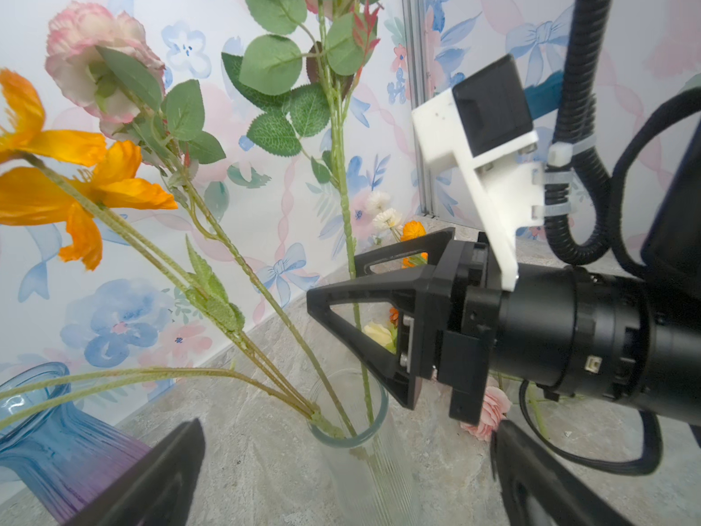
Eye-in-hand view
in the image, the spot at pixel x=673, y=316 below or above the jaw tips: above
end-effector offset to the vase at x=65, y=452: 298 mm to the left, 224 mm down, 146 mm forward
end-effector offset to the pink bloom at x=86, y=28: 173 mm to the left, 130 mm up, 191 mm forward
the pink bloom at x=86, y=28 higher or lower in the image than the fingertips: higher
